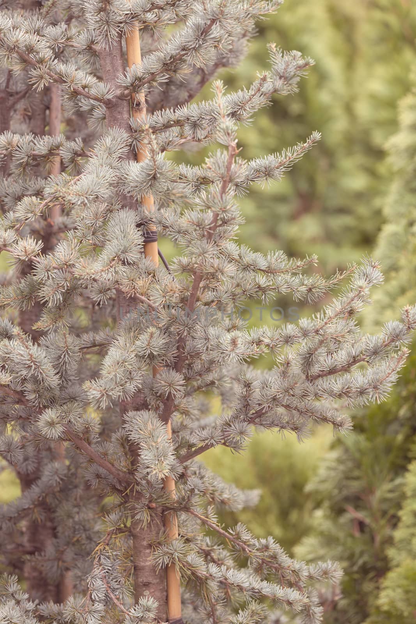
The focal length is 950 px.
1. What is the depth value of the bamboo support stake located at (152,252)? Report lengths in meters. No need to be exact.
It's about 1.18 meters away.
